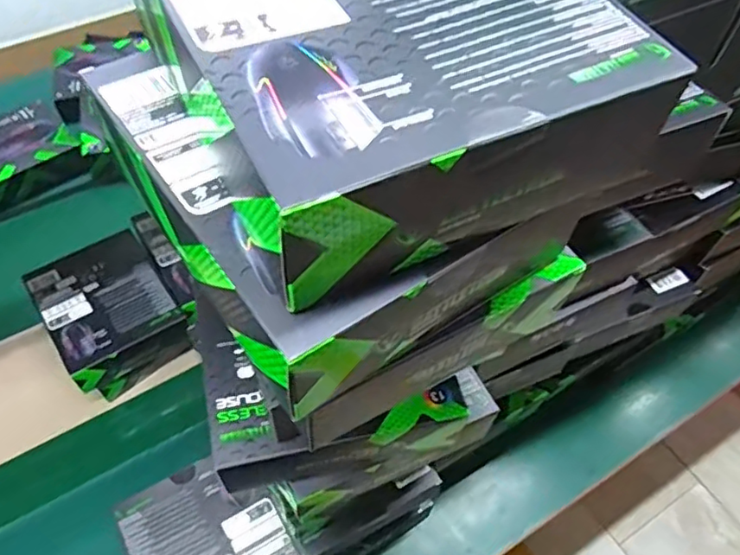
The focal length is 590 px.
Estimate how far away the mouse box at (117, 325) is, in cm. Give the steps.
Opposite edges: (88, 246), (149, 376)
Physical span ≈ 20.0 cm
Span in pixels = √((149 − 88)² + (376 − 246)²) = 144 px
Depth = focal length × physical span / span in pixels = 590 × 20.0 / 144 = 81.9 cm
